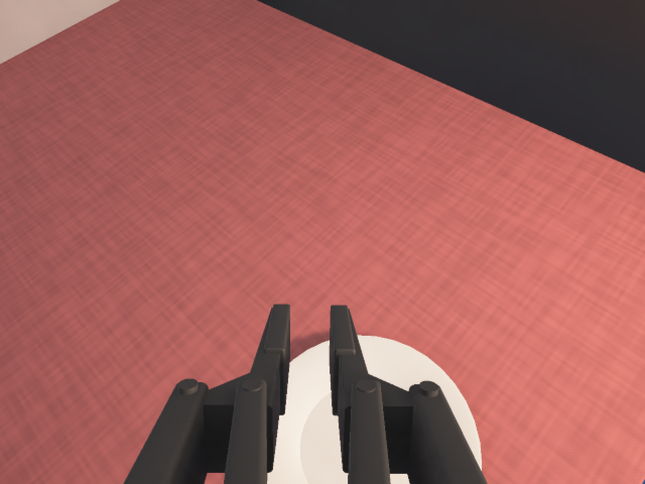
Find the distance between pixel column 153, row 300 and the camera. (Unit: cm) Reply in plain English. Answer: In camera coordinates, pixel column 153, row 300 has a depth of 42.6 centimetres.
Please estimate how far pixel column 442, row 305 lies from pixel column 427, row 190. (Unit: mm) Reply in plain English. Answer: Measured point to point, pixel column 442, row 305 and pixel column 427, row 190 are 129 millimetres apart.
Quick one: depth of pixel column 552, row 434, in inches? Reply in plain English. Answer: The range from the camera to pixel column 552, row 434 is 13.0 inches.
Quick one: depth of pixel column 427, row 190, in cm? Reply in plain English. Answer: Pixel column 427, row 190 appears at a camera distance of 46.8 centimetres.
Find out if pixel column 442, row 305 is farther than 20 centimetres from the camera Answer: Yep
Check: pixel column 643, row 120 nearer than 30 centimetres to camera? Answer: Nope
